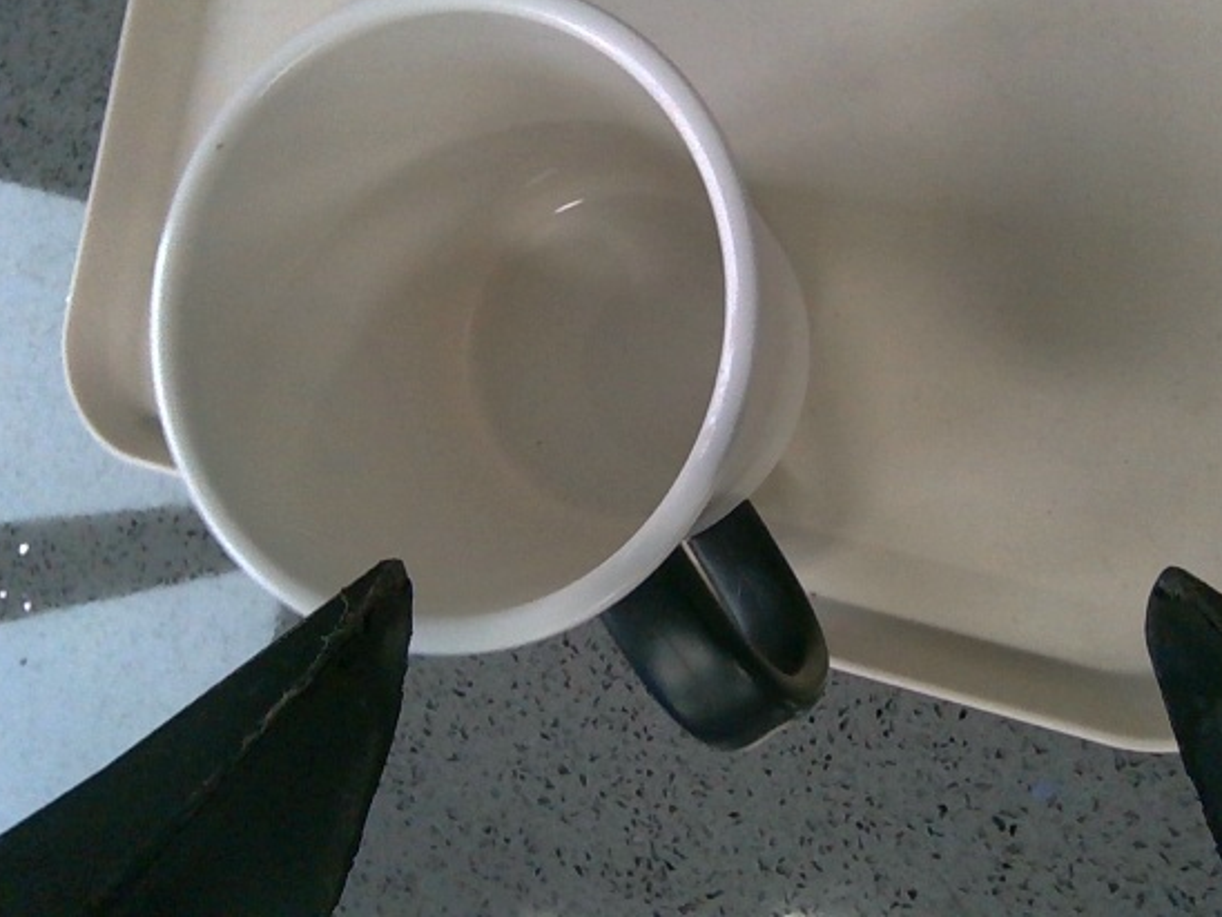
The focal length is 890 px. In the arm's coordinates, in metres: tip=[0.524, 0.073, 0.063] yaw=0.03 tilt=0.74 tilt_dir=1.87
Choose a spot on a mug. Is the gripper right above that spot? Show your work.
Mug: pixel (480, 315)
Going straight down, the gripper lands at: (845, 577)
Gap right in the image ≈ -0.086 m
Gap up in the image ≈ 0.061 m
Image right, in the arm's axes = (cos(yaw), sin(yaw)) = (cos(0.03), sin(0.03)) = (1.000, 0.030)
Image up, in the arm's axes = (-sin(yaw), cos(yaw)) = (-0.030, 1.000)
Move = gap right × image right + gap up × image up = -0.086 × (1.000, 0.030) + 0.061 × (-0.030, 1.000) = (-0.088, 0.058) m
New position = tip + move = (0.524, 0.073) + (-0.088, 0.058) = (0.436, 0.131) m
Length of the move = √((-0.088)² + 0.058²) = 0.105 m
Lined up (within 0.02 m)? 0.105 ≥ 0.02, so no
